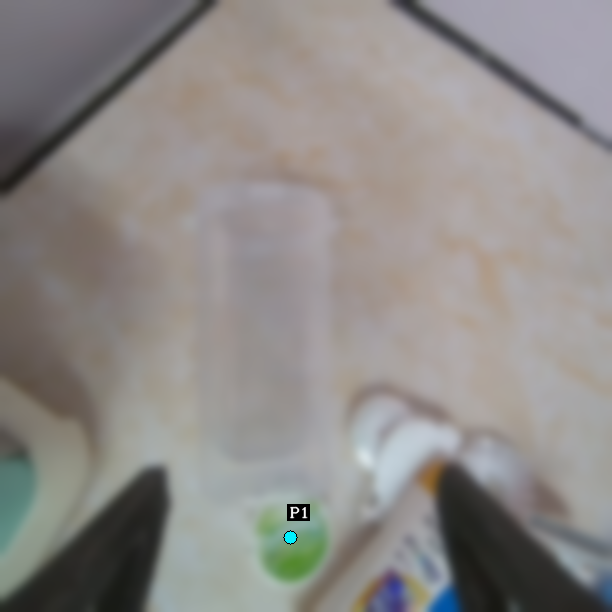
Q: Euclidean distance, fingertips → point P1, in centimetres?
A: Around 12.6 centimeters, I'd say.
